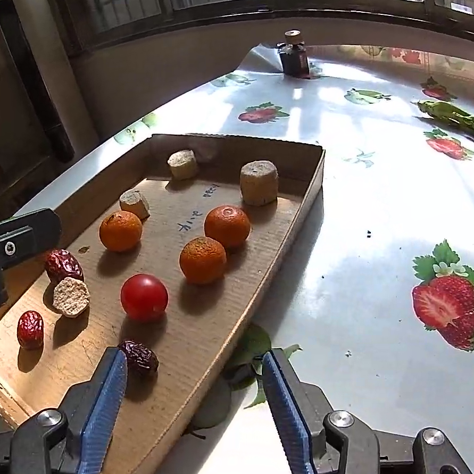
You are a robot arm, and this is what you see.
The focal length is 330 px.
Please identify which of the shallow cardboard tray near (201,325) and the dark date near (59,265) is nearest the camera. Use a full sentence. Comparing how far the shallow cardboard tray near (201,325) and the dark date near (59,265) are from the camera, the nearer is the shallow cardboard tray.
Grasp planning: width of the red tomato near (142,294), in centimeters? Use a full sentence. To grasp the red tomato near (142,294), the gripper must open about 3.0 centimeters.
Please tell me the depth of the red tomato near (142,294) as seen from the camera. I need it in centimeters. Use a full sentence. The z-distance from the camera to the red tomato near (142,294) is 19.5 centimeters.
